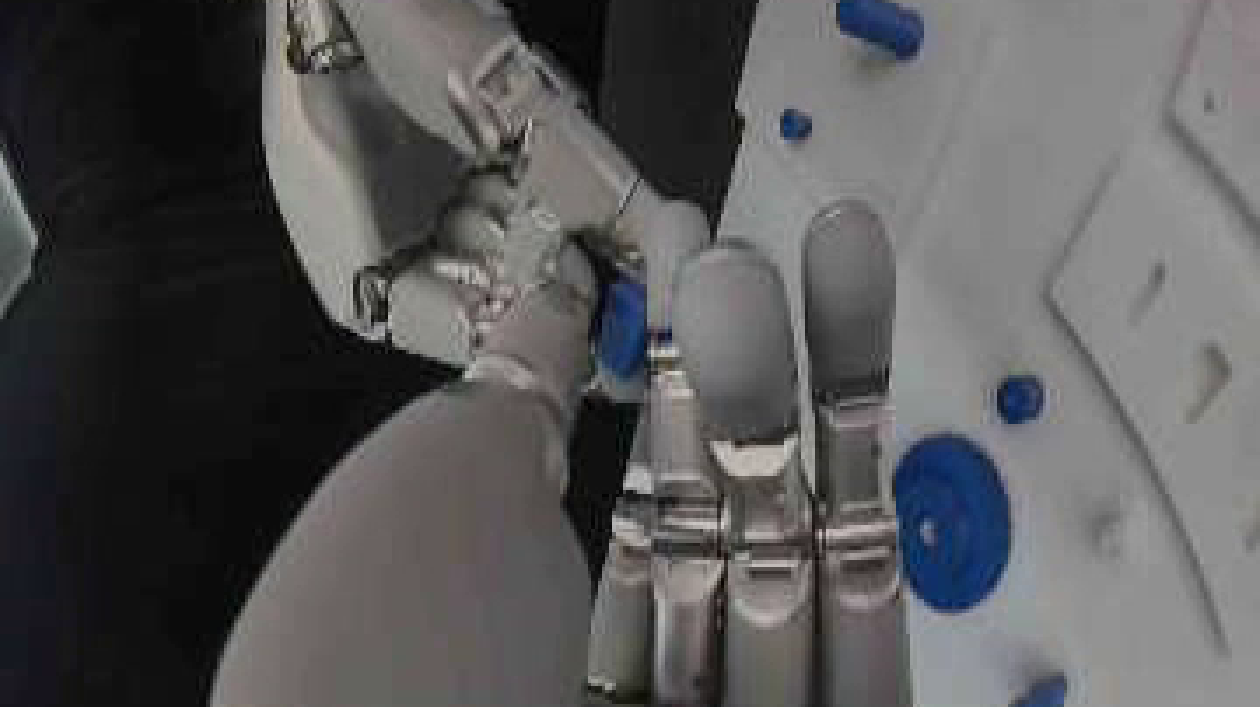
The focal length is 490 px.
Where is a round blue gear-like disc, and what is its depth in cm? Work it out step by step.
Pixel: (950, 523)
Endpoints: (953, 435), (953, 610)
Apparent span = 610 - 435 = 175 px
Actual span: about 5.7 cm
Distance = focal length * actual span / apparent span = 490 * 5.7 / 175 = 16.0 cm
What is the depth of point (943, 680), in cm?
17.3
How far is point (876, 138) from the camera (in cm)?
17.5
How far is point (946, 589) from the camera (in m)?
0.16
